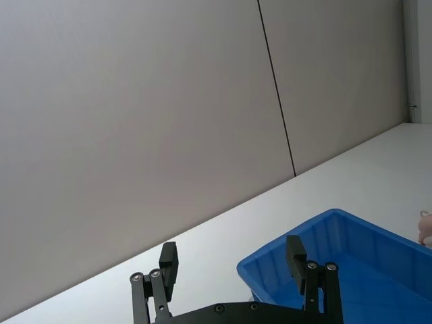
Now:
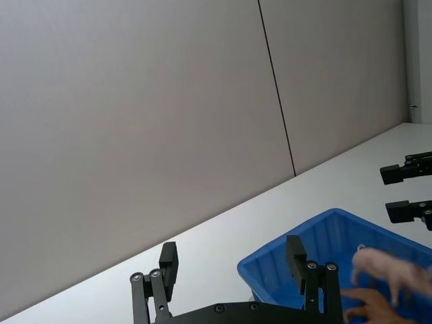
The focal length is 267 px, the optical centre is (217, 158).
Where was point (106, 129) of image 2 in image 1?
[106, 129]
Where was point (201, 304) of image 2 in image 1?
[201, 304]
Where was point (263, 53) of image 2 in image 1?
[263, 54]
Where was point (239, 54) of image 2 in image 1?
[239, 54]
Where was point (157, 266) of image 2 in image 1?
[157, 266]
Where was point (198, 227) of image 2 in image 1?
[198, 227]
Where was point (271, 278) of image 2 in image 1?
[270, 278]
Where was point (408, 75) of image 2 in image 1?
[408, 75]
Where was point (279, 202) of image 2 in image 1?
[279, 202]
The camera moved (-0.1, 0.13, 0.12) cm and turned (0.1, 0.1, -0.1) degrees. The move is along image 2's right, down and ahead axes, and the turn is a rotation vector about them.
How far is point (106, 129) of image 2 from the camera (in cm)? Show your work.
Match in image 1: (106, 129)
Lens distortion: small
Without the rotation = (106, 129) rotated by (-0.1, -0.1, 0.1) degrees = (106, 129)
Disparity in x = 106 - 106 = 0 px, too small to triangulate
Depth by eye ≈ 48.6 cm
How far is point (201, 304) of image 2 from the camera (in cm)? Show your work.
Match in image 1: (201, 304)
Lens distortion: small
Without the rotation = (201, 304) rotated by (-0.1, -0.1, 0.1) degrees = (200, 305)
Disparity in x = 200 - 201 = -1 px, too small to triangulate
Depth by eye ≈ 38.6 cm
